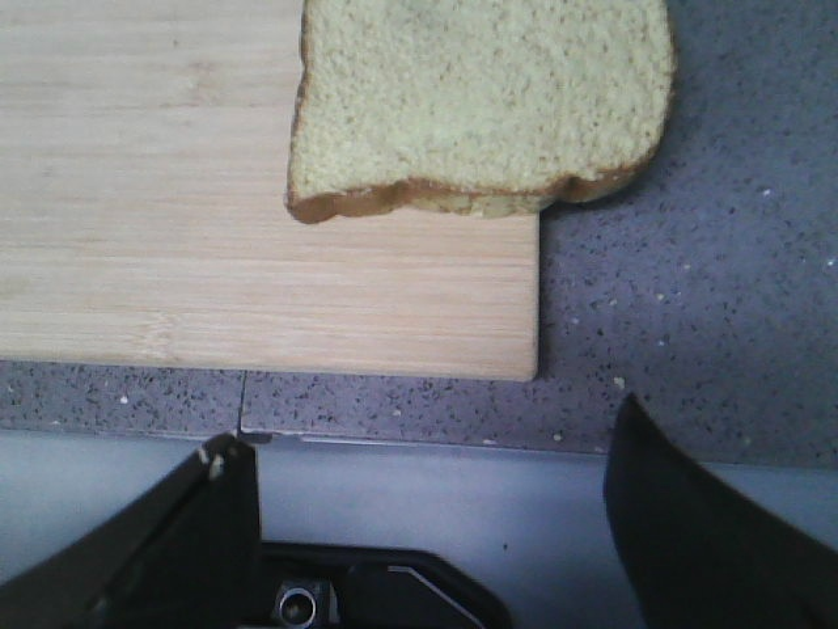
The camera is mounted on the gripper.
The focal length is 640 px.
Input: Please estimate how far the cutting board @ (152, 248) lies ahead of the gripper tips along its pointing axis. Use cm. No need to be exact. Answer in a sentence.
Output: The fingertips would draw level with the cutting board @ (152, 248) after a forward move of 15 cm.
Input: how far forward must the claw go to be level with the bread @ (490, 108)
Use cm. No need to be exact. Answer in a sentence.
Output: The forward offset of the bread @ (490, 108) from the gripper's fingertips along the approach axis is 15 cm.
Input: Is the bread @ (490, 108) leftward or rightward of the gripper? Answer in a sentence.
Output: Relative to the end effector, the bread @ (490, 108) falls on the right.
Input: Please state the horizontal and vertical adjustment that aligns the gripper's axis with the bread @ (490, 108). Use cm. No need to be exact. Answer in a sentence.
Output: The in-plane displacement from the gripper axis to the bread @ (490, 108) amounts to 2 cm right and 5 cm up.
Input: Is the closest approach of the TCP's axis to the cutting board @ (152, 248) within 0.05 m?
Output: No.
